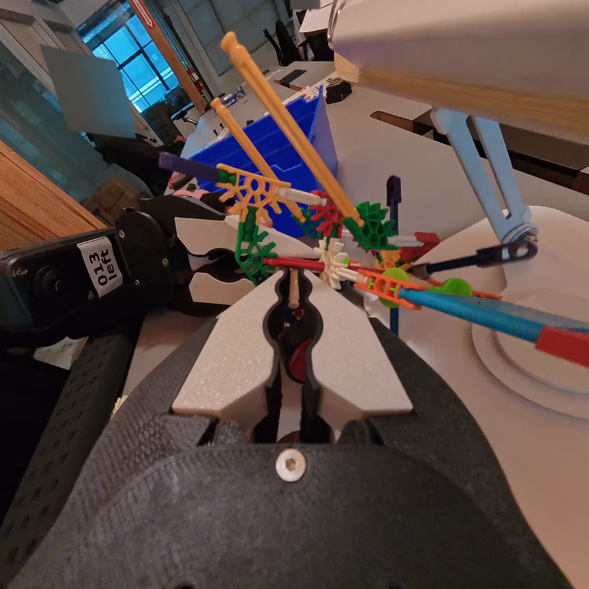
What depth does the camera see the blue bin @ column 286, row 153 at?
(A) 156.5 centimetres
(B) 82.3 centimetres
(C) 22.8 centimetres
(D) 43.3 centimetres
D
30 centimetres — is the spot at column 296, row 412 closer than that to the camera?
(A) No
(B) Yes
B
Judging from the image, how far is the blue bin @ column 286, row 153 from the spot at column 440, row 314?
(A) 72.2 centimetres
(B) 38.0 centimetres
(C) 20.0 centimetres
B
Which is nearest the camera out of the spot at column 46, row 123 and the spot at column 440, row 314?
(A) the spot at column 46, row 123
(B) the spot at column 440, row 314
B
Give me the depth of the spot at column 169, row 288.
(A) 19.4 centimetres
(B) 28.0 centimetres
A
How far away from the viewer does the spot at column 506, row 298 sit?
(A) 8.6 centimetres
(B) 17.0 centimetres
B
